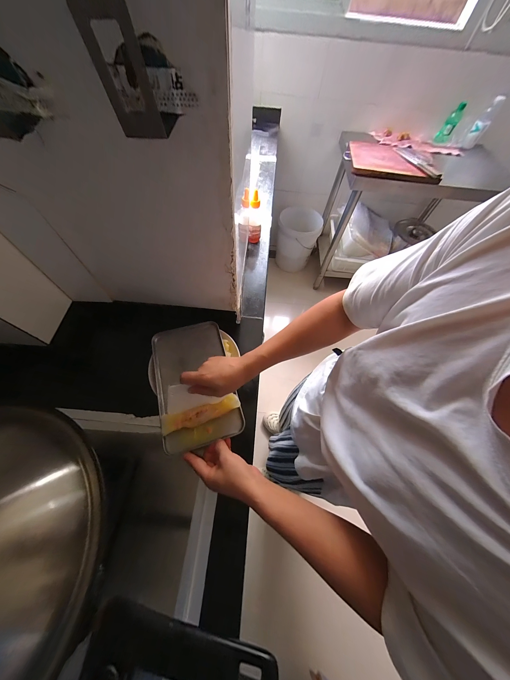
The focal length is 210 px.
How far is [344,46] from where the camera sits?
1.045 m

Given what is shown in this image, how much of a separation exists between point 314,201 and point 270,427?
5.079ft

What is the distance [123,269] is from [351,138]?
1.471 metres

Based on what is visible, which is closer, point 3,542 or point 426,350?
point 426,350

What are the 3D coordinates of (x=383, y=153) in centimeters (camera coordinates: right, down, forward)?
(66.2, -96.2, 110.5)

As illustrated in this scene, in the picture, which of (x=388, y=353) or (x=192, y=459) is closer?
(x=388, y=353)

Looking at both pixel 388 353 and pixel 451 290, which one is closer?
pixel 451 290

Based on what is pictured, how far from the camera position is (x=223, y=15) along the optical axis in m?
0.168

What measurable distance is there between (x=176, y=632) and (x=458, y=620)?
0.227 meters

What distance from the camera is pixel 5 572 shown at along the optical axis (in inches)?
8.96

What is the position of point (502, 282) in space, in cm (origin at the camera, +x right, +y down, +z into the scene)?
(17.8, -4.1, 15.4)

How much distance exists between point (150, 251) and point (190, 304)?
148 millimetres

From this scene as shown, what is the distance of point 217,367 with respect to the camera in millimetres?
374

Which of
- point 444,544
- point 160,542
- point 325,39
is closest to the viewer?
point 444,544

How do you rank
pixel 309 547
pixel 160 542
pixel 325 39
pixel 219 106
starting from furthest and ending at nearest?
pixel 325 39
pixel 160 542
pixel 309 547
pixel 219 106

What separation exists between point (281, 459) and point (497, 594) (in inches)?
19.99

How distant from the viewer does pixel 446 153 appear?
1185mm

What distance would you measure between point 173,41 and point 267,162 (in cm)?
102.4

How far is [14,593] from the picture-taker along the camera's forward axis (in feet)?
0.744

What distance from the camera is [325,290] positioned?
1707mm

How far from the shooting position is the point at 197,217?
32.1cm

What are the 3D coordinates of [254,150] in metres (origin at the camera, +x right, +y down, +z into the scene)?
(-0.001, -0.985, 1.115)

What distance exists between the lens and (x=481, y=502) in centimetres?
14.0
